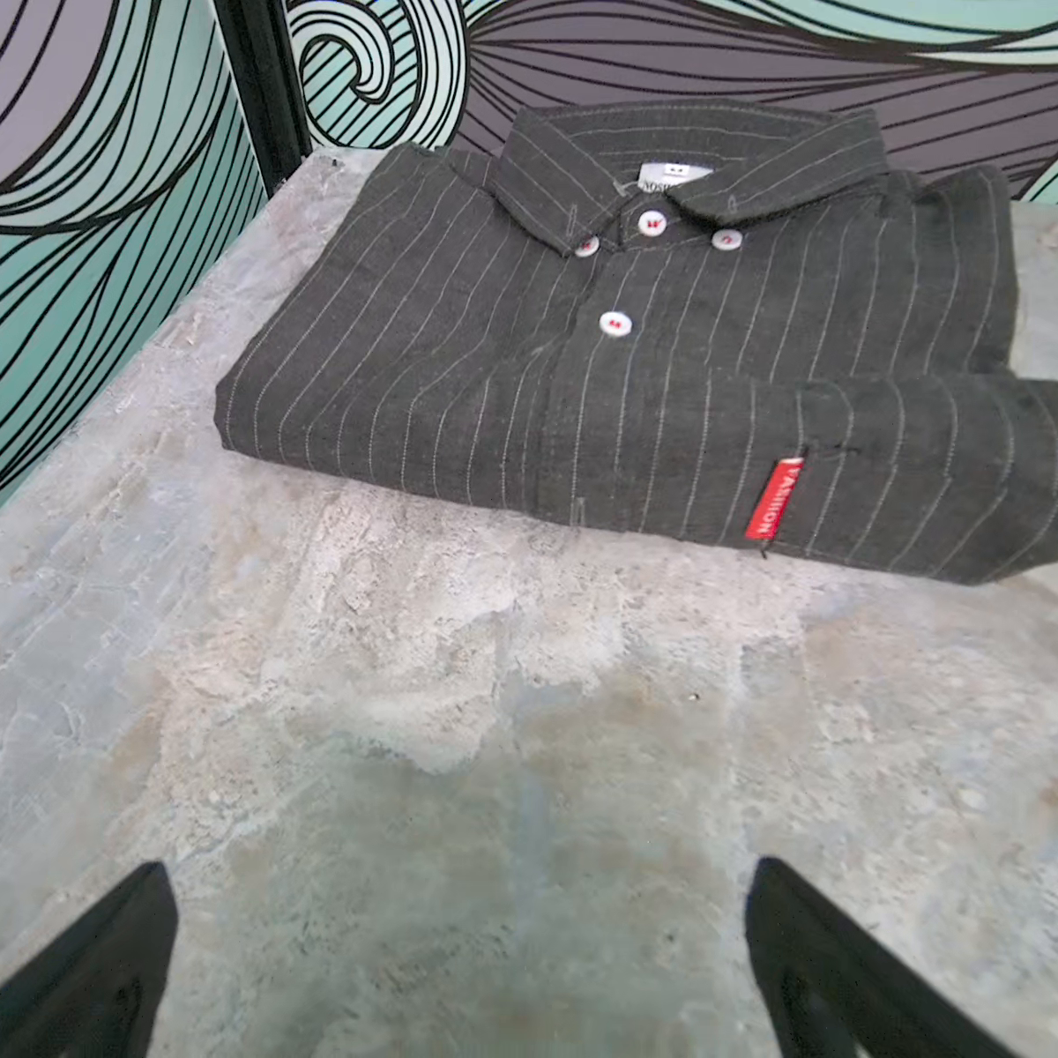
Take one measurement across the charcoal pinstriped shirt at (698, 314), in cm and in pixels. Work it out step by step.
True size ≈ 25.8 cm
Edge pixels: (320, 259), (1007, 360)
Apparent size = √((1007 − 320)² + (360 − 259)²) = 694 px
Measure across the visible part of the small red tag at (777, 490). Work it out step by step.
True size ≈ 2.5 cm
Edge pixels: (758, 540), (790, 457)
Apparent size = √((790 − 758)² + (540 − 457)²) = 89 px
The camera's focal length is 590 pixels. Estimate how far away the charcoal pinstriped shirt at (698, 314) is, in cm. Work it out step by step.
Depth = focal length × true size ÷ apparent size = 590 × 25.8 ÷ 694 = 21.9 cm
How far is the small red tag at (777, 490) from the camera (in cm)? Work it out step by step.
Depth = focal length × true size ÷ apparent size = 590 × 2.5 ÷ 89 = 16.6 cm
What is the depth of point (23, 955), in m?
0.144
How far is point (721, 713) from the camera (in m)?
0.169
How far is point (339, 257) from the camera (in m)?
0.260
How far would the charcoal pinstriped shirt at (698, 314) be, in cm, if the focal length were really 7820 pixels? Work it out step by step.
Depth = focal length × true size ÷ apparent size = 7820 × 25.8 ÷ 694 = 290.7 cm
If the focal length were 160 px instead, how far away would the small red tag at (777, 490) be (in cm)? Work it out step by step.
Depth = focal length × true size ÷ apparent size = 160 × 2.5 ÷ 89 = 4.5 cm
